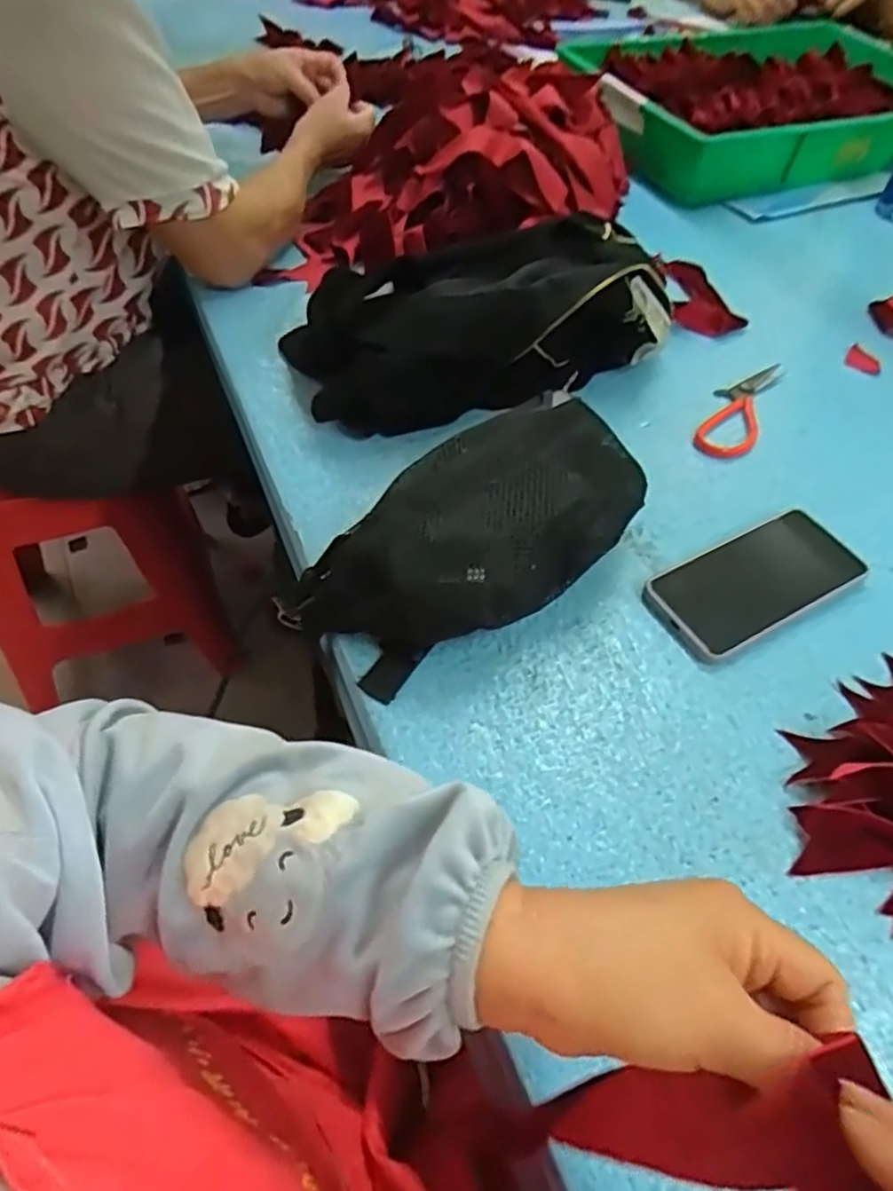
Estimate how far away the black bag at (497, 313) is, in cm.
63.1
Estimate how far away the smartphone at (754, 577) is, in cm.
51.9
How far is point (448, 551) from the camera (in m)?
0.440
